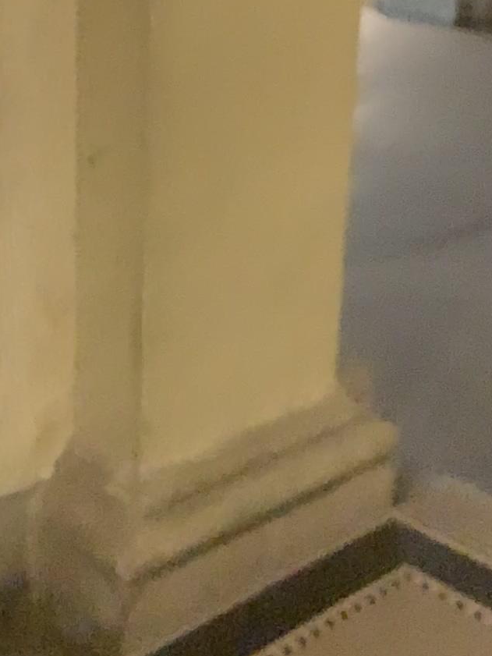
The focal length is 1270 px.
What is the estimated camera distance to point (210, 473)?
2.36 metres

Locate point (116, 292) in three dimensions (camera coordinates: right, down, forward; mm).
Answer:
(-221, -60, 2162)

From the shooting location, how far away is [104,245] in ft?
7.03

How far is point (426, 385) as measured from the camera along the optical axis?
339 centimetres

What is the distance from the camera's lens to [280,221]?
2.35 meters

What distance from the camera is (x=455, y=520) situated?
271cm

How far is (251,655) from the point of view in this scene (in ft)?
7.39

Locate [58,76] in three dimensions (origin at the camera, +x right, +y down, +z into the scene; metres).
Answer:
(-0.32, -0.43, 2.12)

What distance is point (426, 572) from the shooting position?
2525 mm

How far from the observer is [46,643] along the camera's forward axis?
227 centimetres

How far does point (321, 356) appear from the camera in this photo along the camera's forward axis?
257 cm

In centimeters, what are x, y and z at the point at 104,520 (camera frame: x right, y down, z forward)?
(-24, 33, 223)
